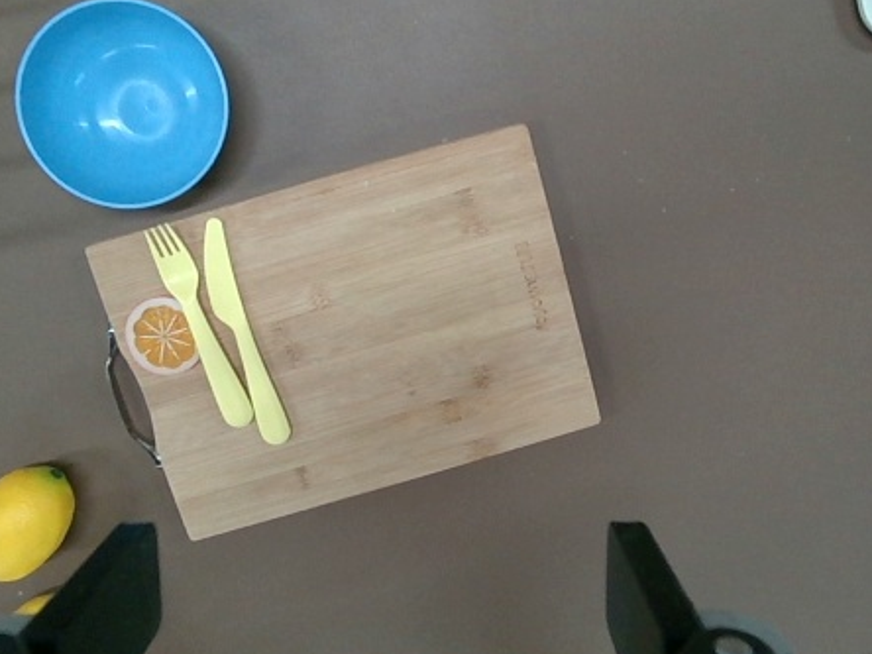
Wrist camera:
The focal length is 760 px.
The yellow knife at pixel (x=218, y=272) lies at roughly 544 millimeters from the camera.
Width-wise, the orange at pixel (x=158, y=332) comes in at 47 millimeters.
The orange at pixel (x=158, y=332) sits 547 millimeters from the camera.
